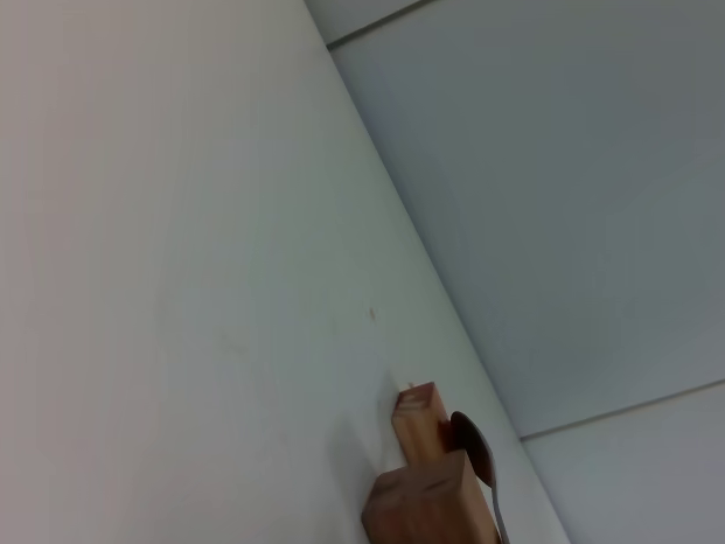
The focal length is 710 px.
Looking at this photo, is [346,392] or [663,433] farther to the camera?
[663,433]

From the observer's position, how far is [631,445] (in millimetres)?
648

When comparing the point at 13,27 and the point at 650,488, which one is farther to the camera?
the point at 650,488

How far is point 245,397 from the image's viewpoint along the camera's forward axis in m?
0.16

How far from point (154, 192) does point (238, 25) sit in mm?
137

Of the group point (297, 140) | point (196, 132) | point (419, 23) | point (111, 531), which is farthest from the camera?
point (419, 23)

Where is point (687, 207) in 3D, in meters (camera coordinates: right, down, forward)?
(0.225, -0.045, 0.501)

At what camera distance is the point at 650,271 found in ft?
1.75

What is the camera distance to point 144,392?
0.12 m

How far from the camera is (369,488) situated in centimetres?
21.4

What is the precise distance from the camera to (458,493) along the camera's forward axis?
188mm

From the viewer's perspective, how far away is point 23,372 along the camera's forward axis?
9.9 centimetres

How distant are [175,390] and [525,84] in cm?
37.5

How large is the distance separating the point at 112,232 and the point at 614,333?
0.50 meters

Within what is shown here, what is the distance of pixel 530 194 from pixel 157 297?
39.6cm

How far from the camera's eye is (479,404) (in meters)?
0.49

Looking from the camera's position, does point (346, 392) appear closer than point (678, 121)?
Yes

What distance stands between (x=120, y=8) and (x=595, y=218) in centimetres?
40.3

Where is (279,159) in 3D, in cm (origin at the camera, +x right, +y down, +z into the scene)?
(-3.0, -4.1, 25.5)

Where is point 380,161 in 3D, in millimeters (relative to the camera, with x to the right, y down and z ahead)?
(12, -74, 479)

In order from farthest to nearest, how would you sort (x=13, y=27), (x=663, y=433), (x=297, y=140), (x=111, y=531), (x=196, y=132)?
(x=663, y=433)
(x=297, y=140)
(x=196, y=132)
(x=13, y=27)
(x=111, y=531)

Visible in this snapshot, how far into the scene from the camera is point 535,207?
1.656 ft
